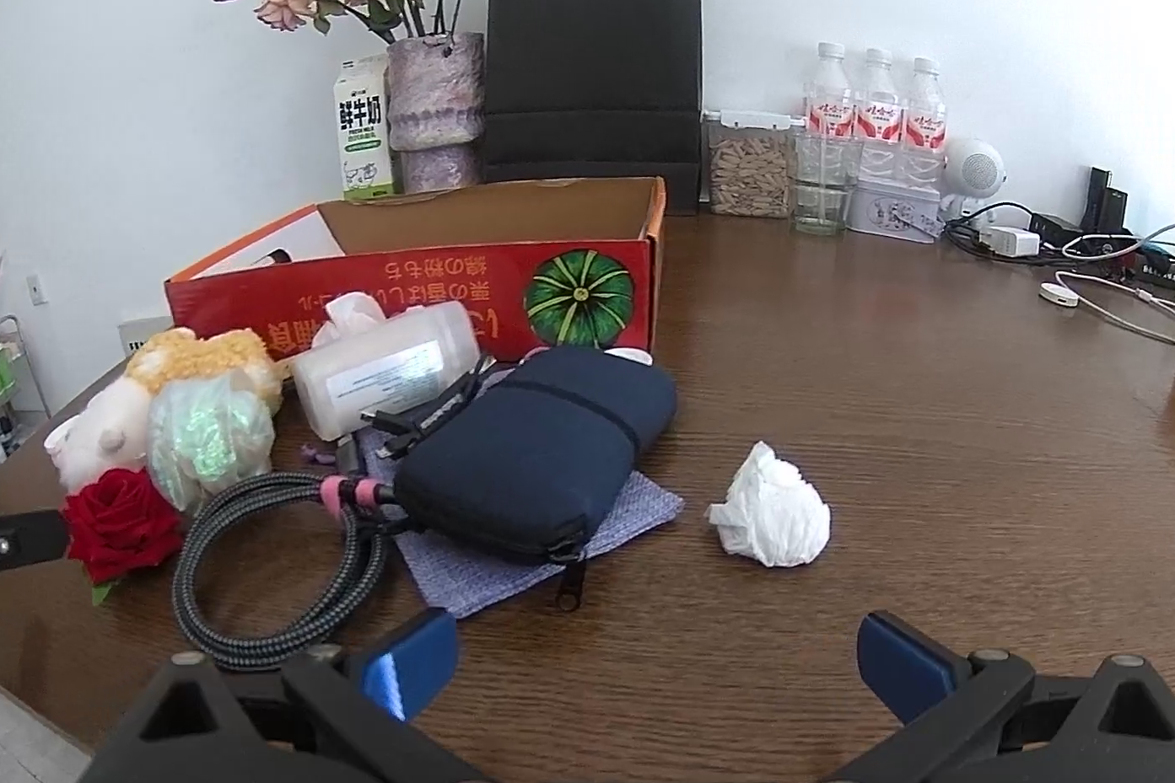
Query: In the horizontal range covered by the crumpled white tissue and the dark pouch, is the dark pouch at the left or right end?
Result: Left.
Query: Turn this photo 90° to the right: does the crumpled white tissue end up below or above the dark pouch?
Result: Below.
